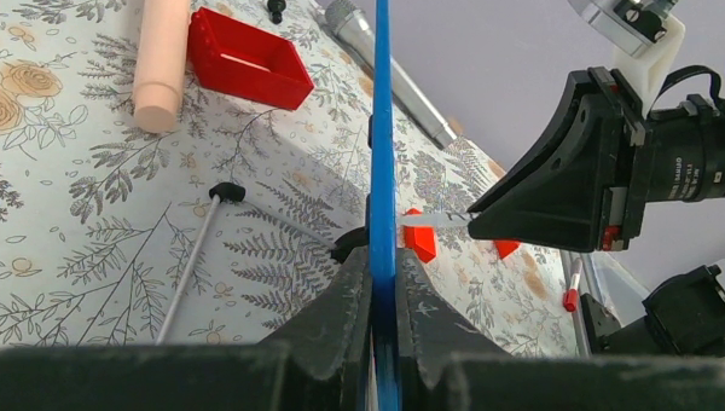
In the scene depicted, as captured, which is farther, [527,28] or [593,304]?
[527,28]

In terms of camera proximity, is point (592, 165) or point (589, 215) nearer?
point (592, 165)

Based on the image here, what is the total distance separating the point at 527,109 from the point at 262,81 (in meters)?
0.460

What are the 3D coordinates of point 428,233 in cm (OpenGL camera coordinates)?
(6.2, -2.6, -48.1)

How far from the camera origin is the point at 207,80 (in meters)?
0.419

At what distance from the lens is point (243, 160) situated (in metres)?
0.396

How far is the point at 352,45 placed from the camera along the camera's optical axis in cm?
66.9

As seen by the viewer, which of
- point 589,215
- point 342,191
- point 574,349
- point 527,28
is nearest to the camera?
point 589,215

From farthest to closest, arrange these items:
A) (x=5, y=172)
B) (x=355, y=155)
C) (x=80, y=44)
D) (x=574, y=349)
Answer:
(x=574, y=349)
(x=355, y=155)
(x=80, y=44)
(x=5, y=172)

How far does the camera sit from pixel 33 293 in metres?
0.241

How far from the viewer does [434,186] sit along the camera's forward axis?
58.4 centimetres

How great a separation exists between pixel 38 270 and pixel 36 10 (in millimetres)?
205

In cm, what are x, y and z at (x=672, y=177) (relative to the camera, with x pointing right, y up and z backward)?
(17.7, 1.6, -28.6)

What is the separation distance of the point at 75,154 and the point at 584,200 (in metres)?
0.299

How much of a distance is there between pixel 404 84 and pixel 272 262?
37.9 cm

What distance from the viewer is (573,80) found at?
30.7 centimetres

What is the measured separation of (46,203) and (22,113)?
6.3cm

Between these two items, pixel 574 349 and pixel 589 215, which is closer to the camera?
pixel 589 215

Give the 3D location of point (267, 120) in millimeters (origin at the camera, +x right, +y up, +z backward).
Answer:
(-81, 74, -452)

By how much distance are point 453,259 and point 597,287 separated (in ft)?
1.050

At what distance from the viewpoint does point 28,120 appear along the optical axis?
0.297m

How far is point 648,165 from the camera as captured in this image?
0.273m

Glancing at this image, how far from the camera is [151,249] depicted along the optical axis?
11.63 inches
